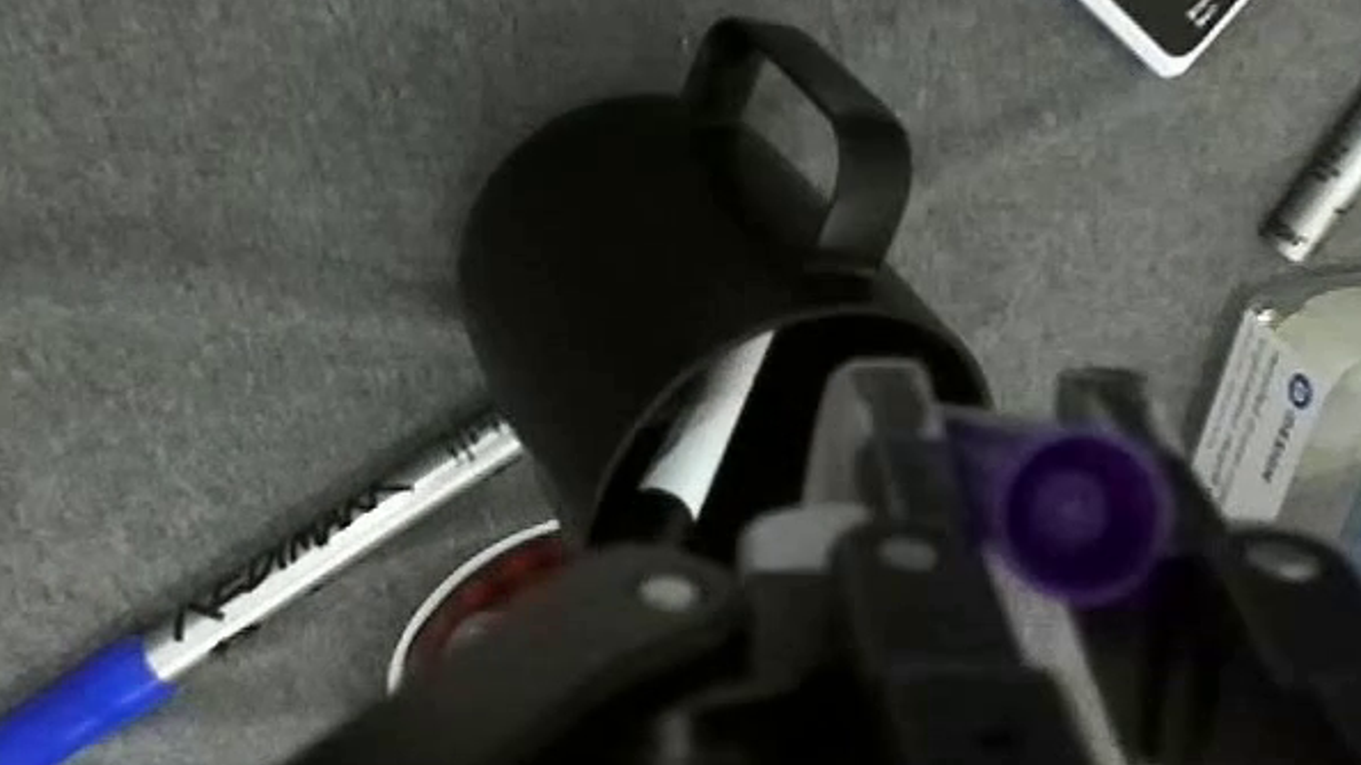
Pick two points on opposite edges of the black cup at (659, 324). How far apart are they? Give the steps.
Actual size ≈ 9.7 cm
Edges: (505, 415), (910, 179)
Size in pixels = √((910 - 505)² + (415 - 179)²) = 469 px
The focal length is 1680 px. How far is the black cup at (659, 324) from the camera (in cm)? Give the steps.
Depth = focal length × actual size / size in pixels = 1680 × 9.7 / 469 = 34.7 cm
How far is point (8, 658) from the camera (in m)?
0.400
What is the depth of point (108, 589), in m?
0.400
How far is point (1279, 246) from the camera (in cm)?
47.8
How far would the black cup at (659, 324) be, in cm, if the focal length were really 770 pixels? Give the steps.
Depth = focal length × actual size / size in pixels = 770 × 9.7 / 469 = 15.9 cm
